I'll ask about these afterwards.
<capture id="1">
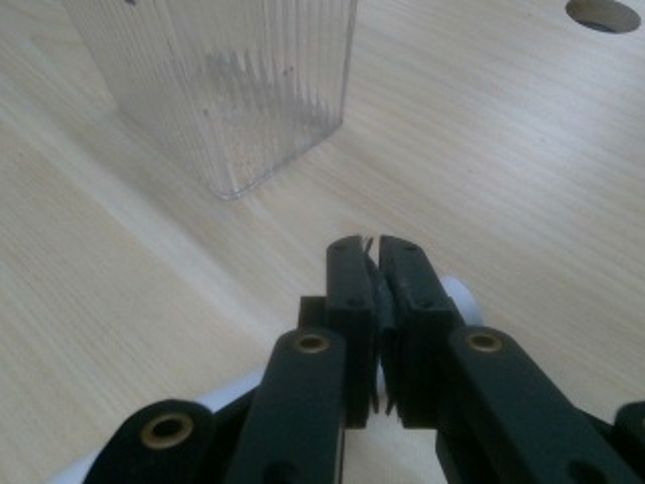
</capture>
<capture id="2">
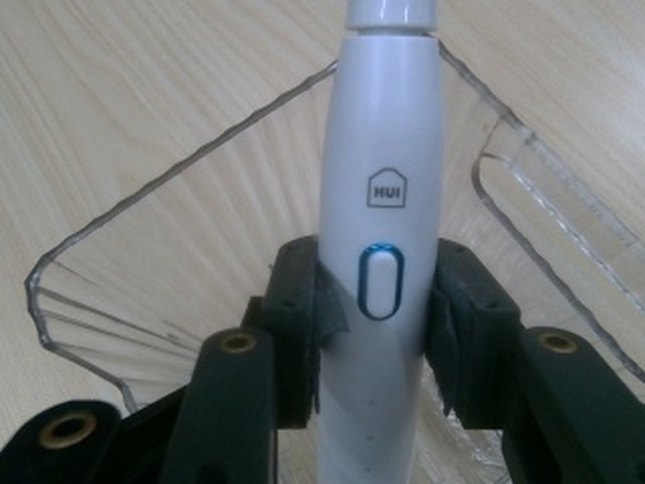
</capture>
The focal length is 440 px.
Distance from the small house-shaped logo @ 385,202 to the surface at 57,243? A string stretched from the surface at 57,243 to the small house-shaped logo @ 385,202 would measure 18.0 cm.
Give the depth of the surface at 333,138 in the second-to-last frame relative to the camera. The surface at 333,138 in the second-to-last frame has a depth from the camera of 22.6 cm.
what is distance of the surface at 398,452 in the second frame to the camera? In camera coordinates, the surface at 398,452 in the second frame has a depth of 9.6 cm.
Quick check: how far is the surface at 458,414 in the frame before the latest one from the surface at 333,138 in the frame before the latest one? The direct distance between the surface at 458,414 in the frame before the latest one and the surface at 333,138 in the frame before the latest one works out to 17.7 cm.
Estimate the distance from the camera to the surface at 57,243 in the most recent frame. The surface at 57,243 in the most recent frame sits 20.2 cm from the camera.
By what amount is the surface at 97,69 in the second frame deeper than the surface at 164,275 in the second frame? Along the optical axis, the surface at 97,69 in the second frame is offset behind the surface at 164,275 in the second frame by 4.6 cm.
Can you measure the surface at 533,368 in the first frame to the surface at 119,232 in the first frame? The distance of the surface at 533,368 in the first frame from the surface at 119,232 in the first frame is about 17.9 cm.
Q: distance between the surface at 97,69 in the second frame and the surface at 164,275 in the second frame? The segment joining the surface at 97,69 in the second frame and the surface at 164,275 in the second frame has a length of 13.0 cm.
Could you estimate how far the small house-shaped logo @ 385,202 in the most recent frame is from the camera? Measured from the camera, the small house-shaped logo @ 385,202 in the most recent frame is 8.1 cm away.
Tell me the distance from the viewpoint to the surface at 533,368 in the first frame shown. In camera coordinates, the surface at 533,368 in the first frame shown has a depth of 6.4 cm.
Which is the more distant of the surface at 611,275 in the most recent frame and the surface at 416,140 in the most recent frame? Of the two, the surface at 611,275 in the most recent frame and the surface at 416,140 in the most recent frame, the farther is the surface at 611,275 in the most recent frame.
